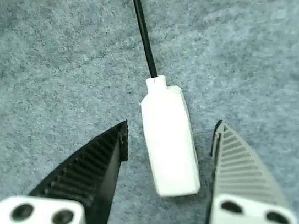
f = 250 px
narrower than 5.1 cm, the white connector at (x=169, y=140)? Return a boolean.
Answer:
True
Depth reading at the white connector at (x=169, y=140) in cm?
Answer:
12.1
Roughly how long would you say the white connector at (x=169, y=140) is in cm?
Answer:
5.9
